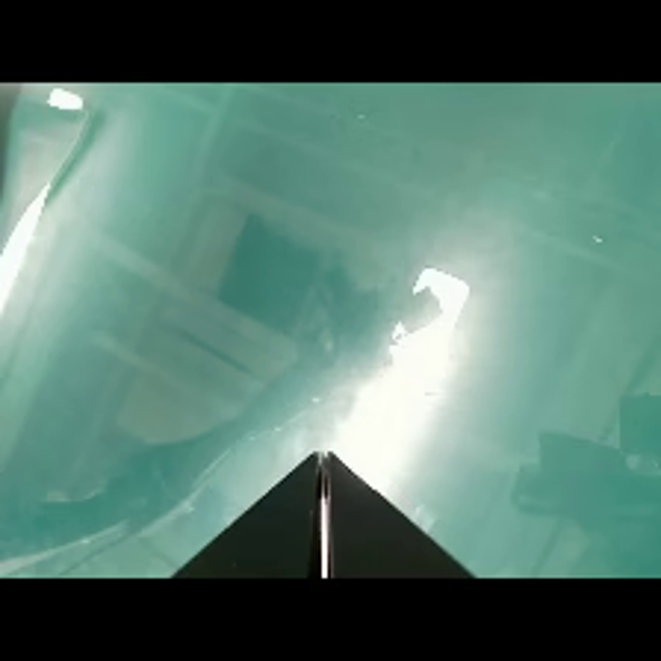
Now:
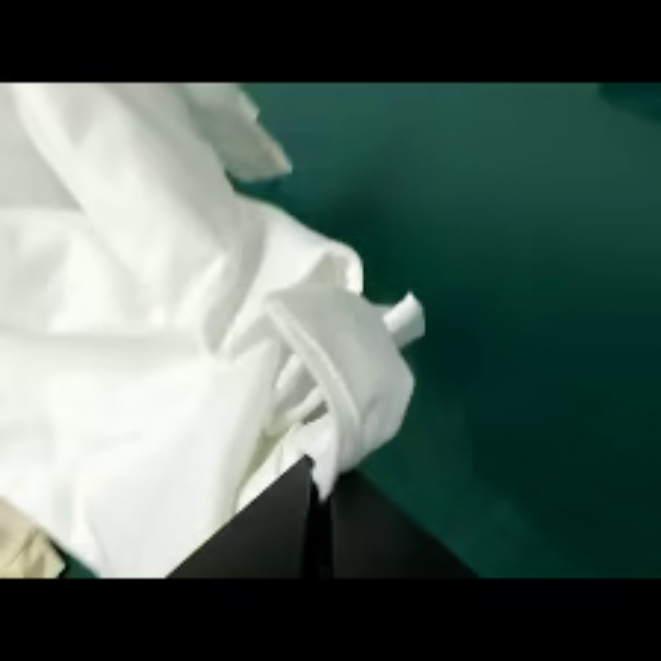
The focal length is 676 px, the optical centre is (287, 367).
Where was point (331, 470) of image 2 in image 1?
moved
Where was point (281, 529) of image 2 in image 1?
on the gripper
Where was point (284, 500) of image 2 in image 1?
on the gripper
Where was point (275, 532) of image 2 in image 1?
on the gripper
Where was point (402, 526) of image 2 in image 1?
on the gripper
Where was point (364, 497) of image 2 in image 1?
on the gripper
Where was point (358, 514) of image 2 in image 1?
on the gripper
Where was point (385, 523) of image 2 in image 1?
on the gripper
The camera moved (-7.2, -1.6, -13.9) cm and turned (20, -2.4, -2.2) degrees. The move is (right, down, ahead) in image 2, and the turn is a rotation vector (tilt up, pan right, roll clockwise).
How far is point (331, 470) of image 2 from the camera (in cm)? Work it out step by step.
Same point in image 1: it moved, so can't triangulate
Estimated depth ≈ 14.7 cm
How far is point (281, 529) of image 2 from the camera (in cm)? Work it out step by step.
Same point in image 1: it moves with the camera, so can't triangulate
Estimated depth ≈ 12.2 cm
